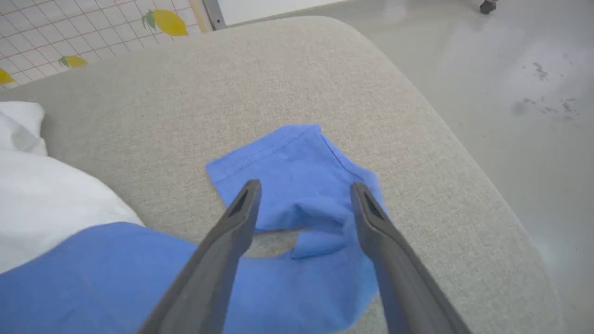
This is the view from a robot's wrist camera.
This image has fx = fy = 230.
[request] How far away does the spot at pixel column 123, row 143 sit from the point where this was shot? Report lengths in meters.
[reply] Approximately 0.220 m.
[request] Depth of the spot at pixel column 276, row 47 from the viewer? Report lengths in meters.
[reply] Roughly 0.312 m.
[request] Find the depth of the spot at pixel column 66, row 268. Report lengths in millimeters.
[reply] Somewhere near 132 mm.
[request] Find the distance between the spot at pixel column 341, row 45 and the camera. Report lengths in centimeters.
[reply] Depth: 30.4 cm.
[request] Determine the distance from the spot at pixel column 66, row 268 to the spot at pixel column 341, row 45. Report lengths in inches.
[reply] I'd say 13.6 in.
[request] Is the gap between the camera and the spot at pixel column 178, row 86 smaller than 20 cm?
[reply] no
